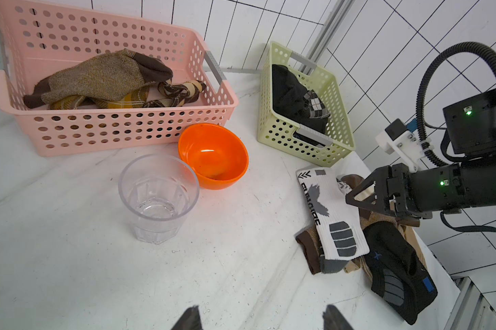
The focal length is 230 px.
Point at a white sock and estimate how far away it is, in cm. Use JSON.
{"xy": [336, 216], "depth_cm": 42.6}
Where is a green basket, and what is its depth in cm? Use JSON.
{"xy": [277, 128], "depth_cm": 45.6}
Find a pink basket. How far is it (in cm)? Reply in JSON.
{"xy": [42, 37], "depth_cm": 35.6}
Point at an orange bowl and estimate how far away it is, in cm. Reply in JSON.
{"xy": [212, 149], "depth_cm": 39.8}
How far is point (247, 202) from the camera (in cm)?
40.0
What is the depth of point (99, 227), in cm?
28.5
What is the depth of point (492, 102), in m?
0.25
